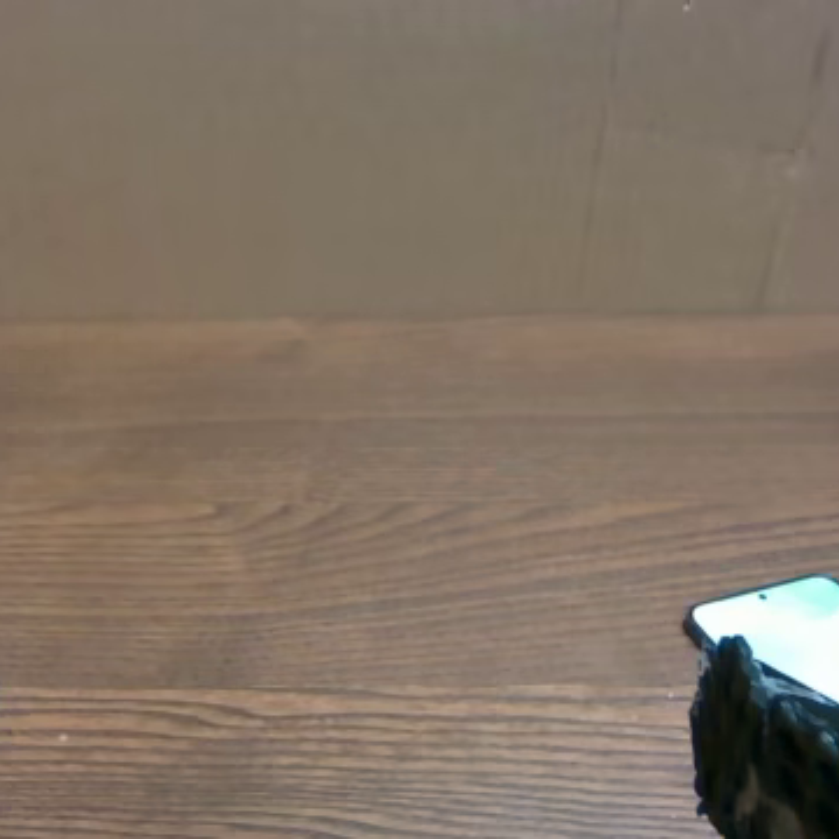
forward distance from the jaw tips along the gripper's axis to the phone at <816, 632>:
17 centimeters
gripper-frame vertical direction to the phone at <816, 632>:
down
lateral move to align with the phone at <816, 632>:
19 centimeters right
